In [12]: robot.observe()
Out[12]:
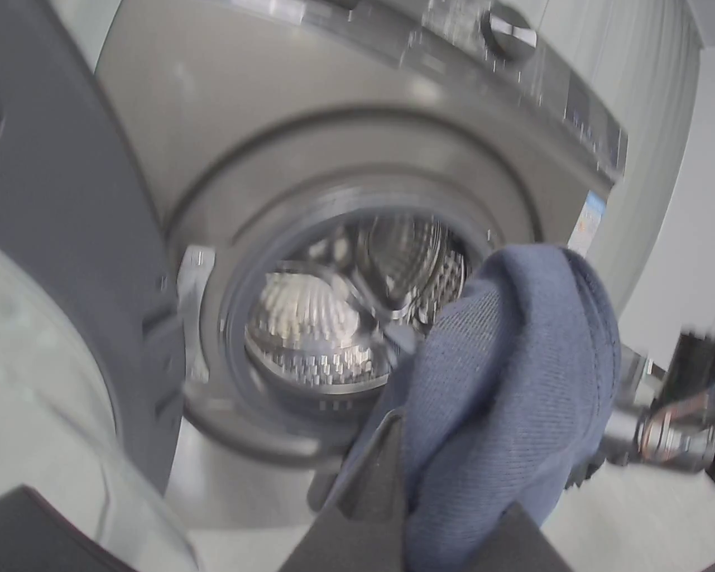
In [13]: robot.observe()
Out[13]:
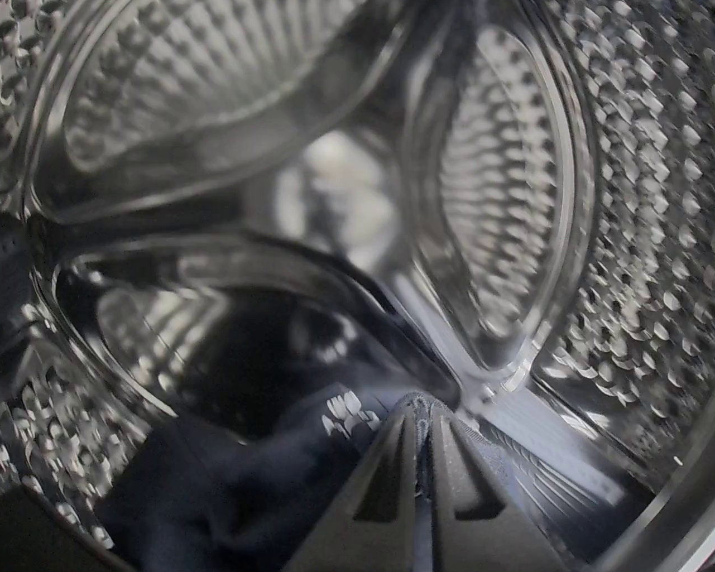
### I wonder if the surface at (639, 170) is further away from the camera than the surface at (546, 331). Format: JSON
{"answer": false}

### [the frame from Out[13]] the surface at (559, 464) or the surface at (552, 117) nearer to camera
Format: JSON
{"answer": "surface at (559, 464)"}

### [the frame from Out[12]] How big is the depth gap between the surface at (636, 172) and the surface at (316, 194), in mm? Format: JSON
{"answer_mm": 870}

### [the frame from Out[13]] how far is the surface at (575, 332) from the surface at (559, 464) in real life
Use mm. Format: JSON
{"answer_mm": 136}

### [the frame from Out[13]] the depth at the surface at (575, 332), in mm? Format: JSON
{"answer_mm": 242}

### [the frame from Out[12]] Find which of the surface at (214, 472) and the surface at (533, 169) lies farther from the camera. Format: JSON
{"answer": "surface at (214, 472)"}

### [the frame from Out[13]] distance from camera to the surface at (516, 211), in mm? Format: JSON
{"answer_mm": 229}

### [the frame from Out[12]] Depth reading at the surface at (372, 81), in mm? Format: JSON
{"answer_mm": 186}

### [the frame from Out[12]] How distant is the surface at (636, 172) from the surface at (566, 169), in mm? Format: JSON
{"answer_mm": 1642}

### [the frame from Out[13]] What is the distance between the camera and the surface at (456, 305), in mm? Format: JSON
{"answer_mm": 237}

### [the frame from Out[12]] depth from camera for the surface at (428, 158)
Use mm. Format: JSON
{"answer_mm": 236}

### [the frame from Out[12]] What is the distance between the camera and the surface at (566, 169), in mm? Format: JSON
{"answer_mm": 268}

